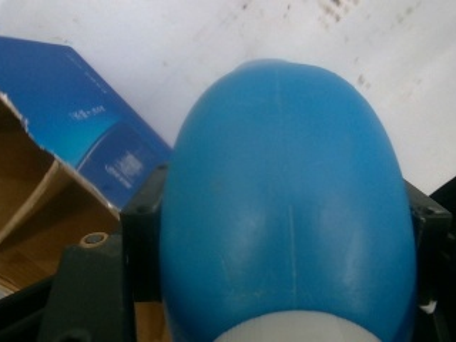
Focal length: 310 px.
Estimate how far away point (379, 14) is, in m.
0.30
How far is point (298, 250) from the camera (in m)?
0.06
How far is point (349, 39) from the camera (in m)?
0.30
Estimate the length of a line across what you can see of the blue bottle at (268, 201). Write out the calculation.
Real span ≈ 5.9 cm
Opposite edges: (164, 202), (406, 200)
Apparent span = √((406 − 164)² + (202 − 200)²) = 242 px
